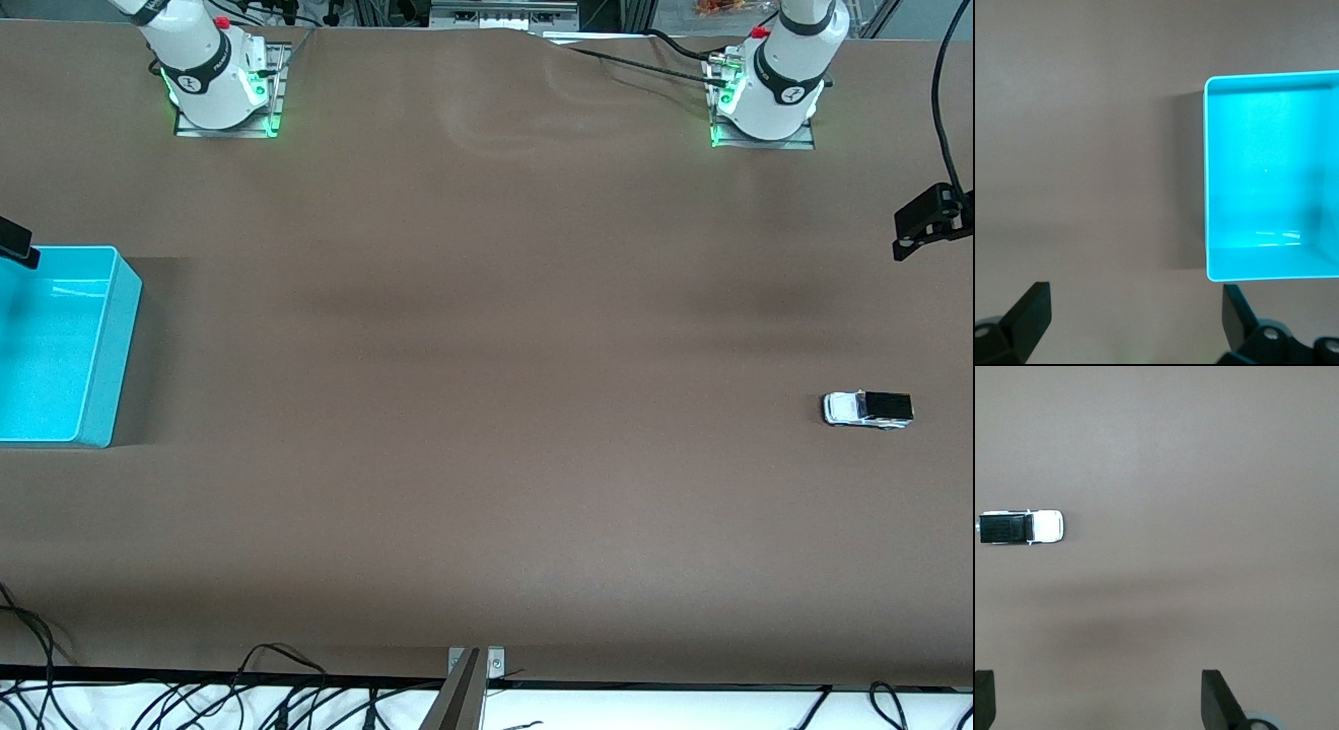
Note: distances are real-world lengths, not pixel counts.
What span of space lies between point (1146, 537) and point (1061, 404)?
0.25 meters

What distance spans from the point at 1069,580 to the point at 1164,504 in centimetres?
20.2

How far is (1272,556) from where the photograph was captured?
614 mm

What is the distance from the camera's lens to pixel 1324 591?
0.63m

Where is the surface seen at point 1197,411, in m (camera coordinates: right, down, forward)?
(0.064, -0.220, 0.570)

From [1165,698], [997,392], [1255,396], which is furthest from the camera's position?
[1165,698]

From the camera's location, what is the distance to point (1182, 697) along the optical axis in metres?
0.63

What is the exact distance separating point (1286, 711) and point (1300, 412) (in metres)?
0.51

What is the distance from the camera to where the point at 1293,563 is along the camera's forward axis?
620 mm

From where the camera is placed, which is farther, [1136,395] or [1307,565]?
[1307,565]

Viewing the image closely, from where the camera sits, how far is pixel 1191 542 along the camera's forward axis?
596 millimetres

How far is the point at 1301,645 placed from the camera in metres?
0.64

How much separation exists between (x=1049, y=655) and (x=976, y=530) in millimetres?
246

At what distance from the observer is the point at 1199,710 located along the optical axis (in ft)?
2.08

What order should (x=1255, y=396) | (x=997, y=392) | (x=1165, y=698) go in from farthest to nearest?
(x=1165, y=698), (x=1255, y=396), (x=997, y=392)

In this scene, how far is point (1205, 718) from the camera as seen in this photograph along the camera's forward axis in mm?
152

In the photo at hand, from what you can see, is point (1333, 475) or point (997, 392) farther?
point (1333, 475)

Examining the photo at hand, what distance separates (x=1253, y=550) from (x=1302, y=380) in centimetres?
28.5

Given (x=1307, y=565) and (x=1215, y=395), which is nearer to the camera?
(x=1215, y=395)

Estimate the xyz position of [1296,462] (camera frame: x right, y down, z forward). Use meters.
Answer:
(0.228, -0.140, 0.600)

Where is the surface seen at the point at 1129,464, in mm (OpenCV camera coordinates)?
(-45, -136, 568)

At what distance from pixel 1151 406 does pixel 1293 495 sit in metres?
0.28

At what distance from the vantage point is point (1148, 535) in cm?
58.6
